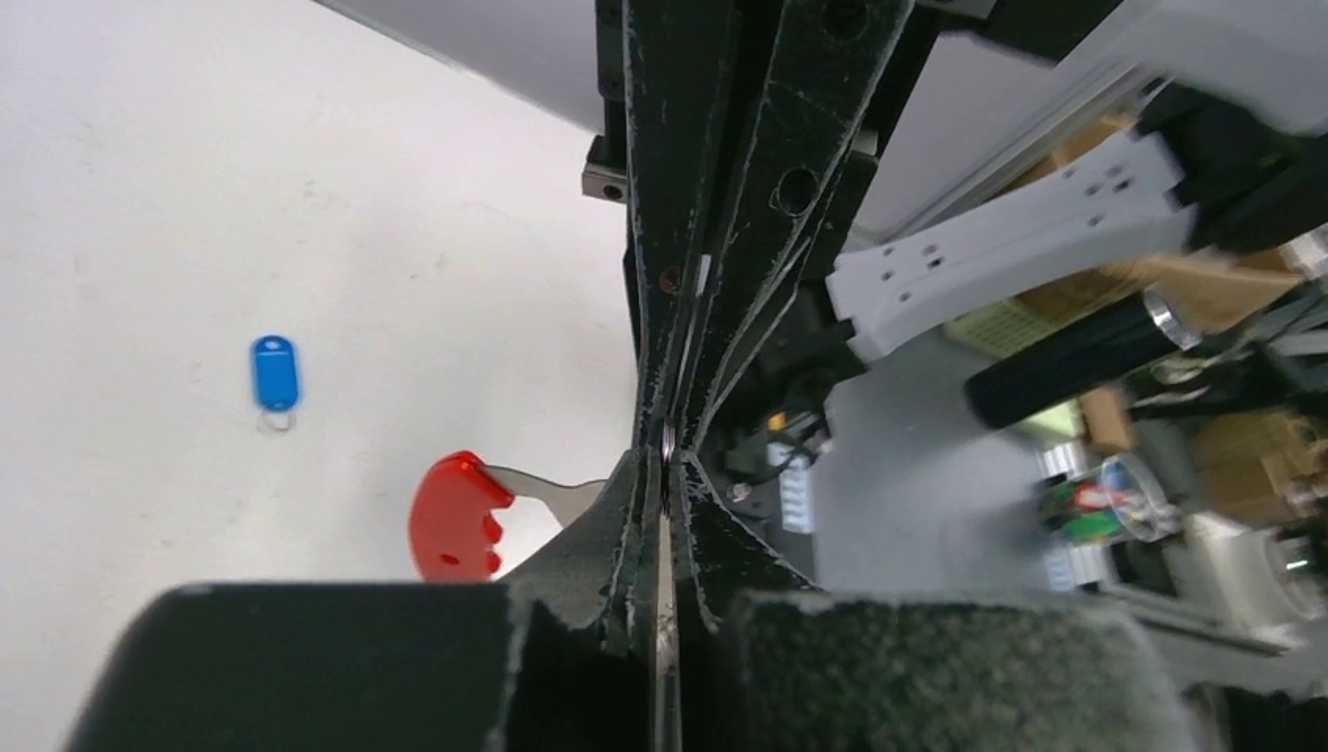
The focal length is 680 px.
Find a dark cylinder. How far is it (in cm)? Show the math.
Pixel: (1131, 332)
Edge pixels: (1065, 328), (1091, 387)
Size in pixels = √((1091 - 1065)² + (387 - 328)²) = 64 px
True size ≈ 6.5 cm
Distance = focal length · true size / size in pixels = 680 · 6.5 / 64 = 69.1 cm
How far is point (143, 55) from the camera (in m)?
0.432
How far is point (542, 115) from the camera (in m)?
0.611
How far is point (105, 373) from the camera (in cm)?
34.5
